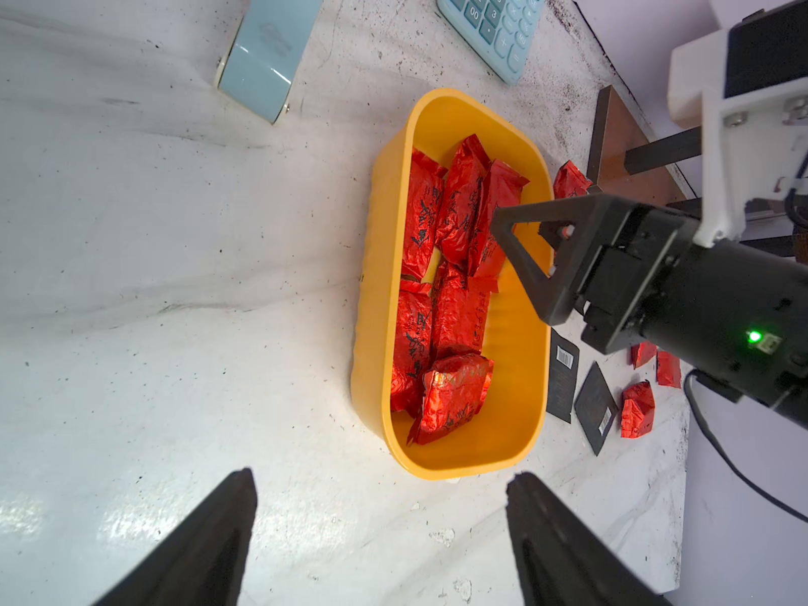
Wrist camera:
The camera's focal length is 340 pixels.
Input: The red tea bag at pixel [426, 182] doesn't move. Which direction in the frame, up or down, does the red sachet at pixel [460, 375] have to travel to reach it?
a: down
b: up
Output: b: up
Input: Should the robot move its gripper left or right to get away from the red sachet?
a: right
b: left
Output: b: left
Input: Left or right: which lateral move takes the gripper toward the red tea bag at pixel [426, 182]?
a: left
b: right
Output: b: right
